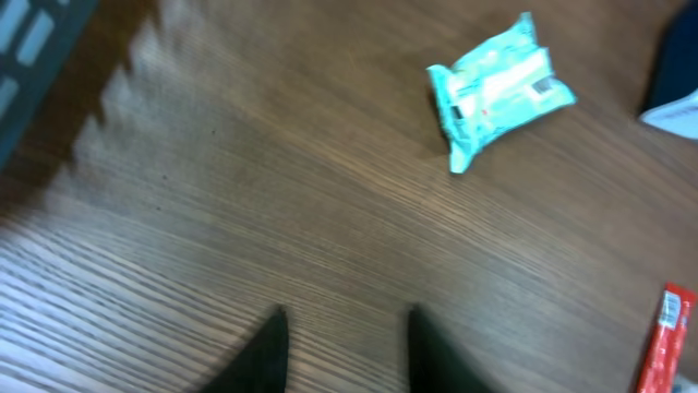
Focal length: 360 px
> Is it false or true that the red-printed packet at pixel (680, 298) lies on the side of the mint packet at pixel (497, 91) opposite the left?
true
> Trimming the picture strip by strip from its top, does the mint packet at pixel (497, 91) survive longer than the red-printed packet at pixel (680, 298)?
no
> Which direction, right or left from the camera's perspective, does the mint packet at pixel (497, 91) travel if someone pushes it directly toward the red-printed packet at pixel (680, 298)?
right
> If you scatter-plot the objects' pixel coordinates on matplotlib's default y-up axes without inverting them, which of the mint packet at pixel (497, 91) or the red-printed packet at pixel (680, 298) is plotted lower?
the mint packet
